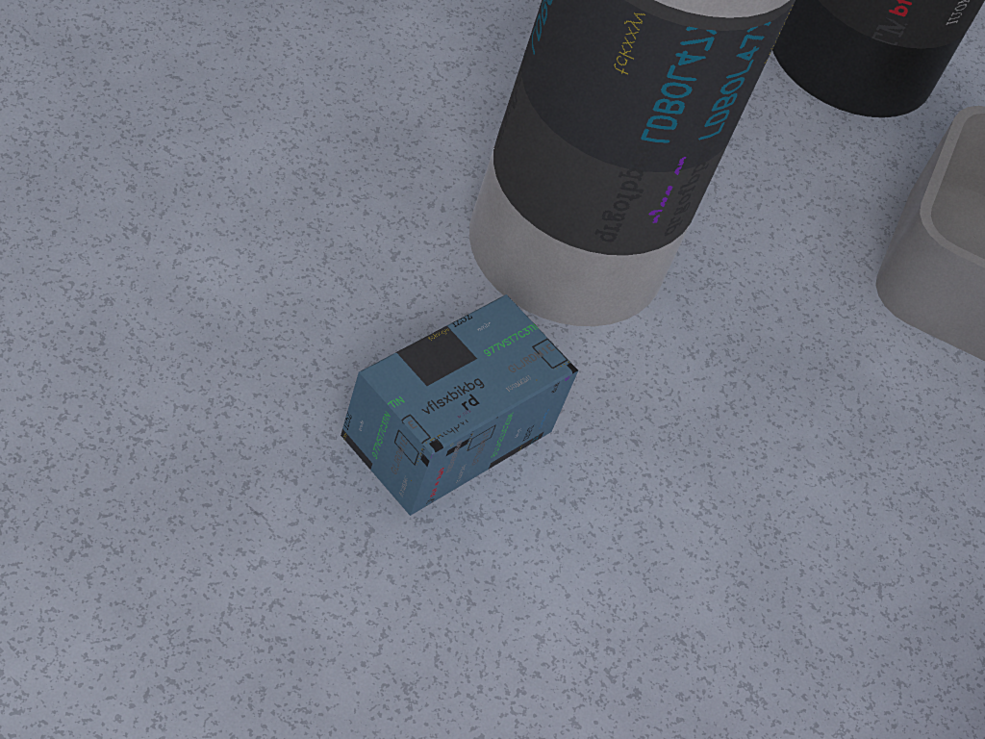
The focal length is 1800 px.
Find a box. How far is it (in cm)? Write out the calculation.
Position in the image: (457, 402)
Edge pixels: (361, 457), (553, 343)
Size in pixels = sqrt((553 - 361)^2 + (457 - 343)^2) = 223 px
True size: about 7.4 cm
Depth = focal length * true size / size in pixels = 1800 * 7.4 / 223 = 59.7 cm
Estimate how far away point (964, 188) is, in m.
0.745
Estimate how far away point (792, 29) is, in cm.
75.8
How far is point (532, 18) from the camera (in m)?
0.752
